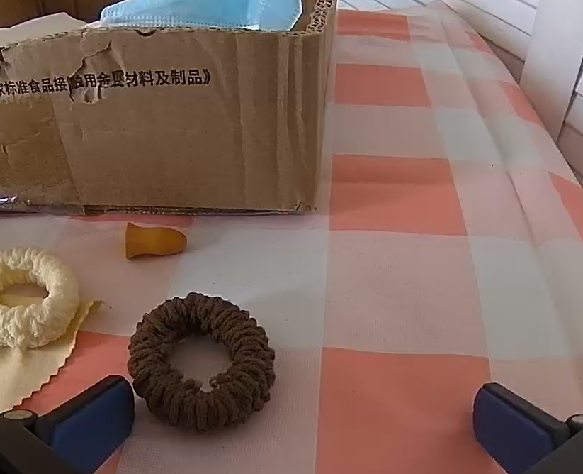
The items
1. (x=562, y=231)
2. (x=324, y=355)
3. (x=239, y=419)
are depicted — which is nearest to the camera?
(x=239, y=419)

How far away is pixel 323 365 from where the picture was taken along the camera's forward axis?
16.0 centimetres

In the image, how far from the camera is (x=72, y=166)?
0.197 metres

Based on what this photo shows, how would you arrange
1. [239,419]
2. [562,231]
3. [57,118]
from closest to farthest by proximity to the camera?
1. [239,419]
2. [57,118]
3. [562,231]

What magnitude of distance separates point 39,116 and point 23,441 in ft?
0.463

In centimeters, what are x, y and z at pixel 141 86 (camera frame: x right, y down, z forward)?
(-5.2, -5.2, 17.4)

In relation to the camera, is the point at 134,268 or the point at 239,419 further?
the point at 134,268

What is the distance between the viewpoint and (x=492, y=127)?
0.276m

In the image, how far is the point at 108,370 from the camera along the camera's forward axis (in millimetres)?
160

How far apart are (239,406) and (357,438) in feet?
0.112

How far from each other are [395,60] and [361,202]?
163 mm

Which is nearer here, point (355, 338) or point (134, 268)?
point (355, 338)

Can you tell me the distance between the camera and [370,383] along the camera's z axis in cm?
15.4

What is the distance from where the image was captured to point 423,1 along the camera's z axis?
51.0 cm

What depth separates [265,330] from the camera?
17.1cm

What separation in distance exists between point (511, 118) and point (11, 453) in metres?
0.292

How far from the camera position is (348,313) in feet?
0.574

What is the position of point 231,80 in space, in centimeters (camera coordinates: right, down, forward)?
(-2.0, -5.2, 17.1)

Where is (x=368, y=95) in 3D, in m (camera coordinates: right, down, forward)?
(0.044, -0.082, 0.296)

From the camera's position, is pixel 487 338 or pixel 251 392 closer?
pixel 251 392

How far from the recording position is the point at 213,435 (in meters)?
0.142

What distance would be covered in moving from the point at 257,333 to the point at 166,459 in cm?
4.6

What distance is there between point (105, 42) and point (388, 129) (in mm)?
154
